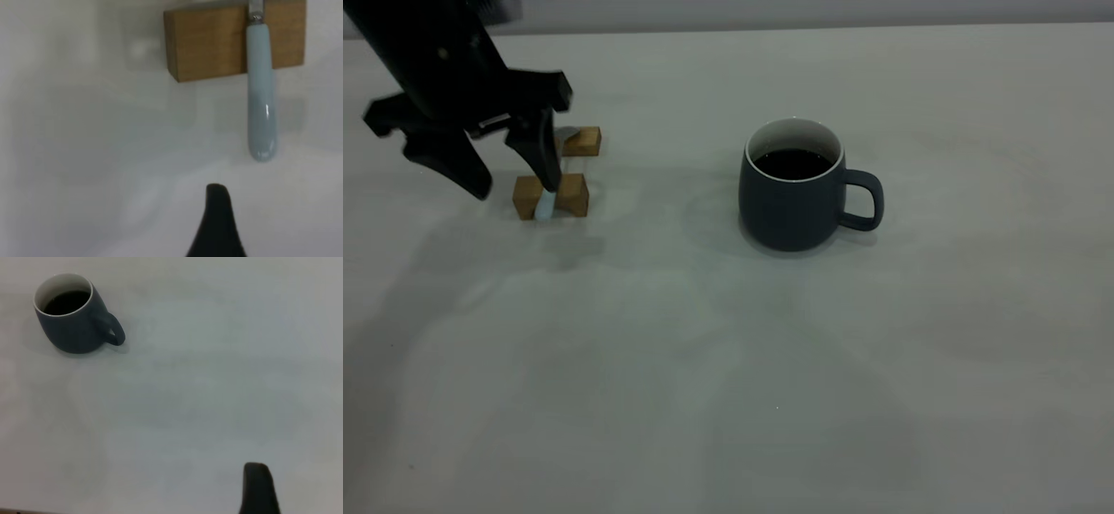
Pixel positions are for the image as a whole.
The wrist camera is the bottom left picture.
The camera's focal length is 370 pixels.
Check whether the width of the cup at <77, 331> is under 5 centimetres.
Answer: No
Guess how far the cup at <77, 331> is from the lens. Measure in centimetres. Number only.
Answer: 51.8
